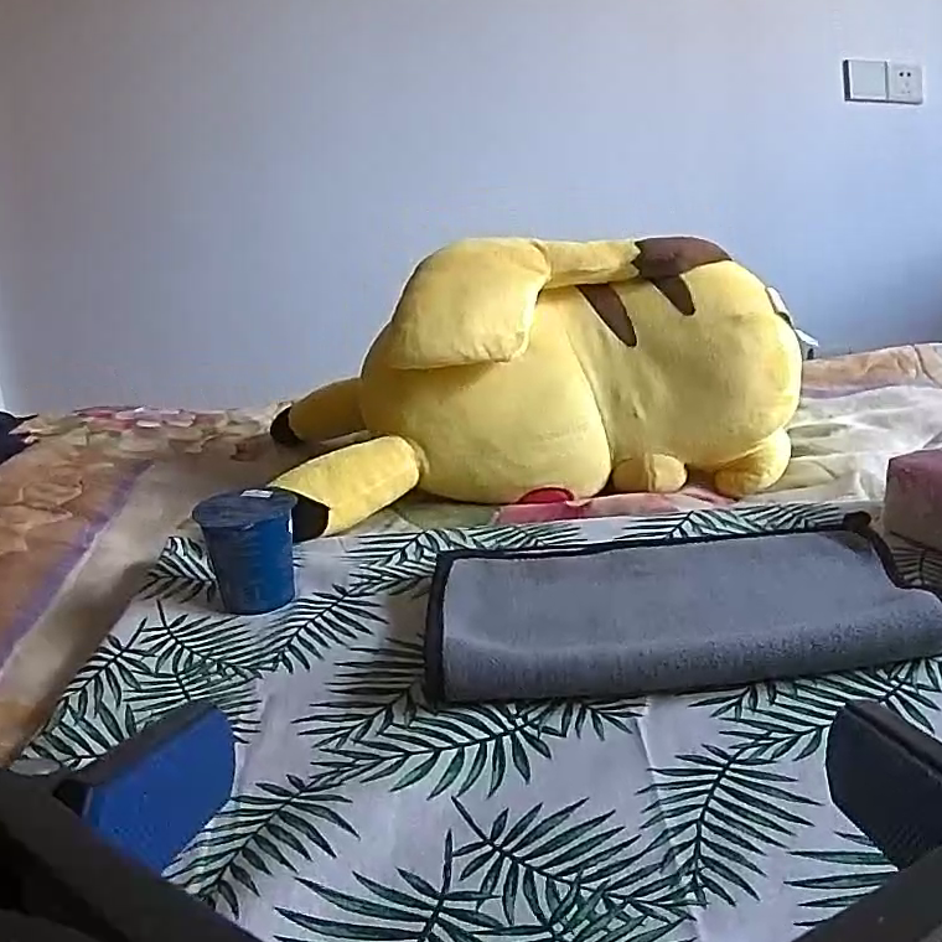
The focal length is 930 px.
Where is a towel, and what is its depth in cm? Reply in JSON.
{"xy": [682, 616], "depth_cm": 50.8}
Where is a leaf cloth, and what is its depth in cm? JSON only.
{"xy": [477, 828], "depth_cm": 37.0}
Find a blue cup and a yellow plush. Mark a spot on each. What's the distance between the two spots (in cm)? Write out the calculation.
Blue cup: pixel (247, 550), depth ≈ 54.4 cm
Yellow plush: pixel (578, 392), depth ≈ 75.1 cm
Gap in the image plane ≈ 24.0 cm
Depth gap = 75.1 − 54.4 = 20.7 cm
Straight-line distance = √(gap in the image plane² + depth gap²) = √(24.0² + 20.7²) = 31.7 cm
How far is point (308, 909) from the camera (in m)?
0.319
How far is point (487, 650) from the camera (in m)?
0.462
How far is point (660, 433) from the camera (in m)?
0.768
